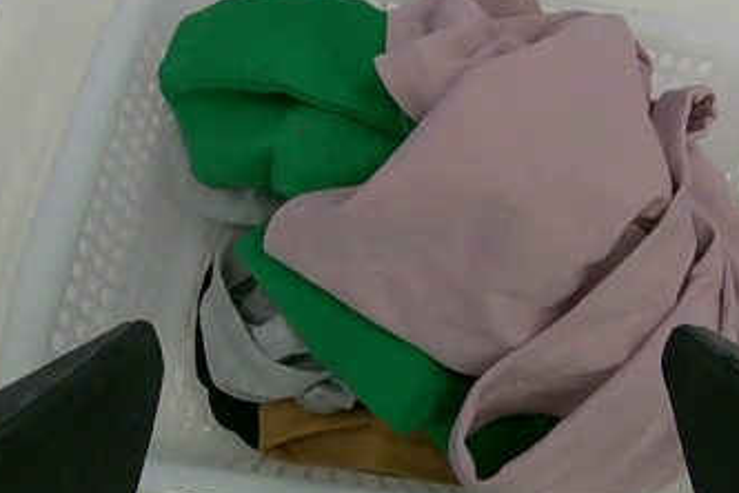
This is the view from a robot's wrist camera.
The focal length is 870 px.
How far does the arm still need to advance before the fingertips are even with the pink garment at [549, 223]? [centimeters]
12.1 centimeters.
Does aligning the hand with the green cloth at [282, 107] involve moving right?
Nope.
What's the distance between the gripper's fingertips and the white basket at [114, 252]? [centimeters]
27.7 centimeters.
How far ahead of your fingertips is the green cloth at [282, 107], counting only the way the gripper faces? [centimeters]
19.1 centimeters.
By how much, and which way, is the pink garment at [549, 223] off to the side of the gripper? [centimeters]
Right 4.3 centimeters.
